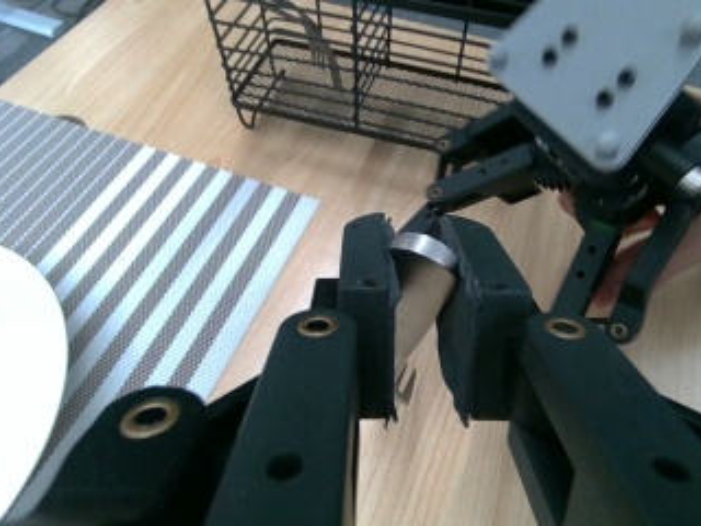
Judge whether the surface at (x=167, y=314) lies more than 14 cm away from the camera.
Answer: yep
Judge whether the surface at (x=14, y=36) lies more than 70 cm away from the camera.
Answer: yep
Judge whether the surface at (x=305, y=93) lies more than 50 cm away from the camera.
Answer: nope
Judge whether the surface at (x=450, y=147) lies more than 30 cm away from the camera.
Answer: nope
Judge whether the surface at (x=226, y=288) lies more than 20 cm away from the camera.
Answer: yep
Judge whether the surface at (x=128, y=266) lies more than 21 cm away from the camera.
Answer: yep
